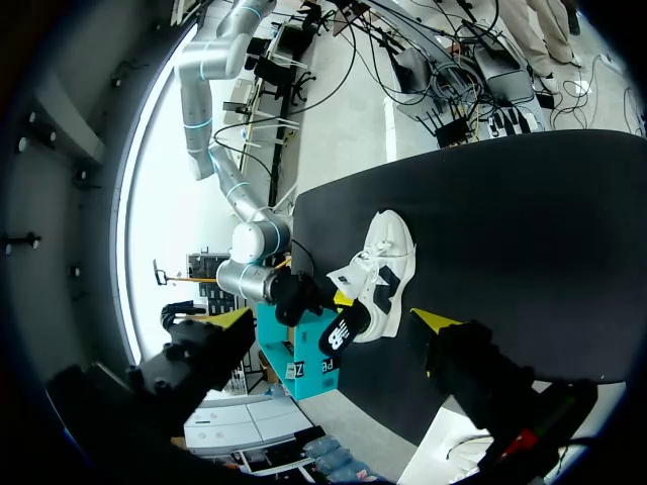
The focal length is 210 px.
camera to the point at (x=320, y=91) distance pls
In centimeters, please. Just the number.
244
Determine whether the point at (x=274, y=188) is positioned at a distance of less than 160 cm from the camera.
No.
I wonder if the point at (x=320, y=111) is further away from the camera than the point at (x=378, y=149).
Yes.
Need the farther of the point at (x=281, y=374) and the point at (x=322, y=72) from the camera.
point at (x=322, y=72)
Estimate the distance between the camera and the point at (x=317, y=135). In centimeters, please. Just the number.
242
